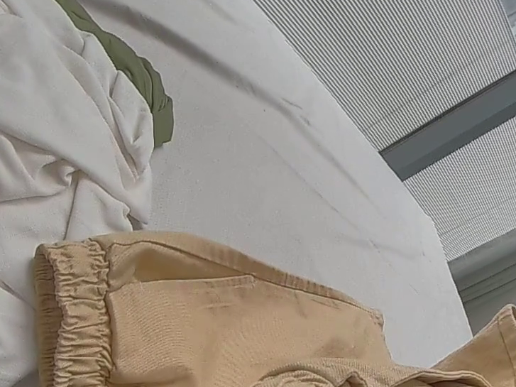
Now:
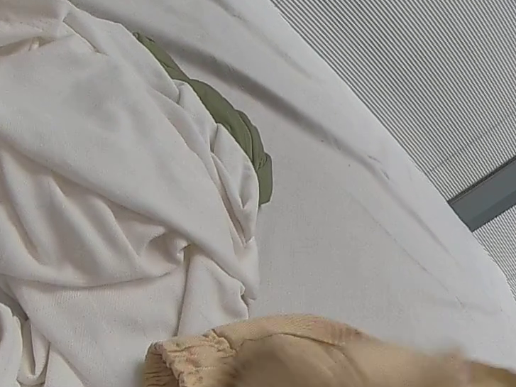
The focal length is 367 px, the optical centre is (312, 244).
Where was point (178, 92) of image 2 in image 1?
[83, 43]
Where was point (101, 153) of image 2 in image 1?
[6, 99]
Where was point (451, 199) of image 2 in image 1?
[387, 146]
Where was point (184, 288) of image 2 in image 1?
[72, 205]
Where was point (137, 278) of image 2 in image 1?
[32, 195]
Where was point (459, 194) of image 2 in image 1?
[397, 141]
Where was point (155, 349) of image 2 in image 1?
[40, 249]
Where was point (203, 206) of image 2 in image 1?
[91, 140]
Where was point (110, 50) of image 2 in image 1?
[22, 8]
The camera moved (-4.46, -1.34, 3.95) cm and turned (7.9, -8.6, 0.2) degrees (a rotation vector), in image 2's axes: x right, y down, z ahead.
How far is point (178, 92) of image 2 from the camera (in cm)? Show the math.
In image 1: (83, 43)
Lens distortion: too large to triangulate
Depth ≈ 23.0 cm
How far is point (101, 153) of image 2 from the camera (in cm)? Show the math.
In image 1: (6, 99)
Lens distortion: too large to triangulate
Depth ≈ 13.4 cm
